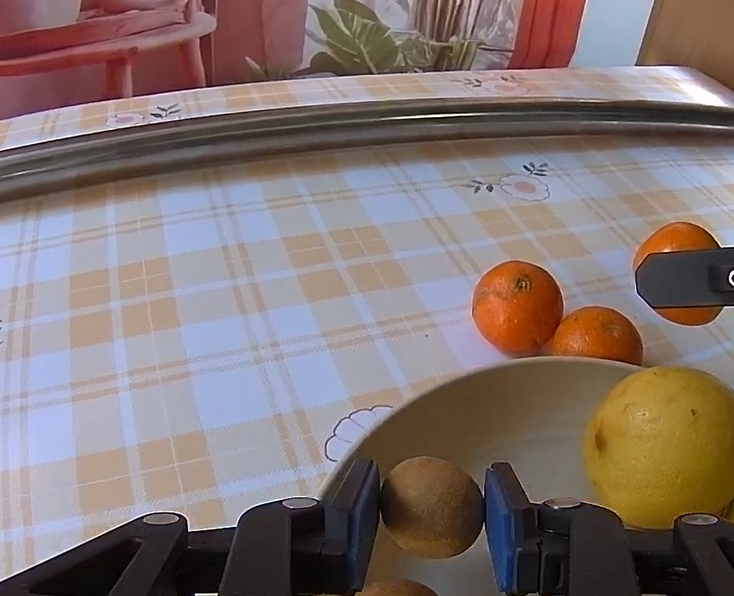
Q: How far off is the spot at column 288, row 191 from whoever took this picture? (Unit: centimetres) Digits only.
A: 34.1
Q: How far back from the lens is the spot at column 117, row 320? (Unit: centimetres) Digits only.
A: 25.8
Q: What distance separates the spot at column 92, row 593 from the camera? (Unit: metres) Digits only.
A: 0.078
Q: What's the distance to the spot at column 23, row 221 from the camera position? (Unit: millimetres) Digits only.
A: 306
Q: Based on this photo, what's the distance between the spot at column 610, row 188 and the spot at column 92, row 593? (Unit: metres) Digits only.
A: 0.377
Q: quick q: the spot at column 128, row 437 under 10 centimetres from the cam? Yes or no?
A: no
